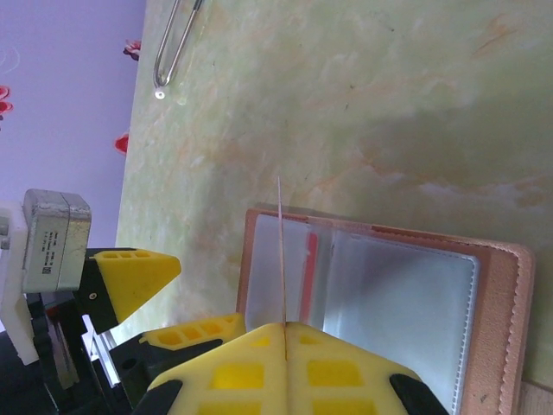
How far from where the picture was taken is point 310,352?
7.4 cm

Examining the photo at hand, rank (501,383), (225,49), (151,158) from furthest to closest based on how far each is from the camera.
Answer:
1. (151,158)
2. (225,49)
3. (501,383)

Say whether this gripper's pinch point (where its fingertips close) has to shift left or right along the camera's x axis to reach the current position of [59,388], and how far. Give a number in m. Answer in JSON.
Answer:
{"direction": "left", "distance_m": 0.100}

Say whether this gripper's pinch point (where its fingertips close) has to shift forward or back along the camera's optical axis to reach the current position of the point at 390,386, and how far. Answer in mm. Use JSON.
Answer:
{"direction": "back", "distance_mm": 33}

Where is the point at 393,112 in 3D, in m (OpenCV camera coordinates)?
(0.051, -0.042, 0.149)

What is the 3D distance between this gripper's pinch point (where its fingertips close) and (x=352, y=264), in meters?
0.068

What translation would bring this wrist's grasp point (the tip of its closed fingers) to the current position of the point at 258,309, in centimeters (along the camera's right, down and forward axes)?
(-1.4, 2.7, 11.6)

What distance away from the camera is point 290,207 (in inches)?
7.88

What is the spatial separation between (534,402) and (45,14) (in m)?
0.730

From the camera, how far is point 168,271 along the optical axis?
0.271 meters

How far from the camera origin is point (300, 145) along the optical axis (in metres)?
0.198

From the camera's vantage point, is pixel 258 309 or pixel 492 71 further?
pixel 258 309

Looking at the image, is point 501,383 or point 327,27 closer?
point 501,383

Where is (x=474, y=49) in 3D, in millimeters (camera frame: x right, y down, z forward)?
(73, -59, 123)

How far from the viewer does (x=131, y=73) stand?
0.618 m

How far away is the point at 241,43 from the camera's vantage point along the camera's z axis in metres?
0.270

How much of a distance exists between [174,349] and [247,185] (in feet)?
0.401

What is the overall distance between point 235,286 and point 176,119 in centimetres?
21.9

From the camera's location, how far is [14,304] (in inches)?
5.76

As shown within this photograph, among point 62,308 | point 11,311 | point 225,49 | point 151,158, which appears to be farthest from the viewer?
point 151,158

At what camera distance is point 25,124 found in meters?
0.534

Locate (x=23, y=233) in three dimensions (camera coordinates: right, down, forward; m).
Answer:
(-0.110, 0.011, 0.144)

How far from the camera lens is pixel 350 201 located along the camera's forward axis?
16.4 centimetres

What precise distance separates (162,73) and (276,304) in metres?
0.349

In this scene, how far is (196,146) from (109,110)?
0.381m

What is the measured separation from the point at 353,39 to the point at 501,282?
0.435 ft
